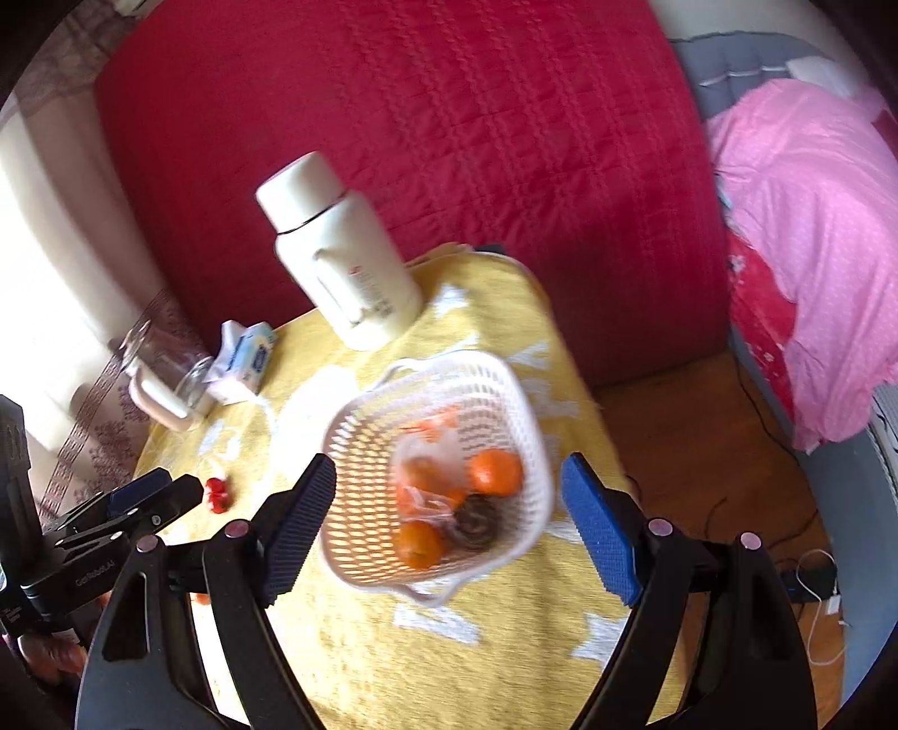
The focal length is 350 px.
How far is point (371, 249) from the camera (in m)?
0.364
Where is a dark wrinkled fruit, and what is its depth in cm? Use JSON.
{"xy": [475, 530], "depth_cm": 22.5}
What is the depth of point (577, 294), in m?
0.872
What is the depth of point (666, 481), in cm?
77.6
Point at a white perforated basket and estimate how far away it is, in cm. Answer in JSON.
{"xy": [472, 381], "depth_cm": 27.4}
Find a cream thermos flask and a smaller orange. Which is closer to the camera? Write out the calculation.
Cream thermos flask: at (331, 244), depth ≈ 33.3 cm
Smaller orange: at (494, 470), depth ≈ 23.5 cm
Compare the depths: 23.5 < 33.3
Closer to the camera: smaller orange
